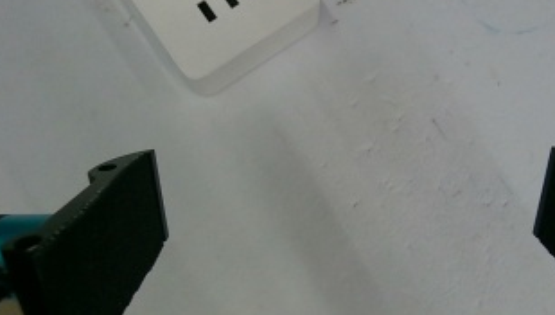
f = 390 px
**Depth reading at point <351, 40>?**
That's 23.3 centimetres.

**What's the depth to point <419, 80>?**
That's 22.9 centimetres.

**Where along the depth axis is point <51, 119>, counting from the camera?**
About 23.1 centimetres.

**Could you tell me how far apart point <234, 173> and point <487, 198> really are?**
They're about 14.8 centimetres apart.

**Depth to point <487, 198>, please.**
21.8 centimetres.

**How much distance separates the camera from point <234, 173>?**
Approximately 22.4 centimetres.

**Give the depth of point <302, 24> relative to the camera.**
Roughly 21.8 centimetres from the viewpoint.

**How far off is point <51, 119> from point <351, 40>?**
That's roughly 17.9 centimetres.

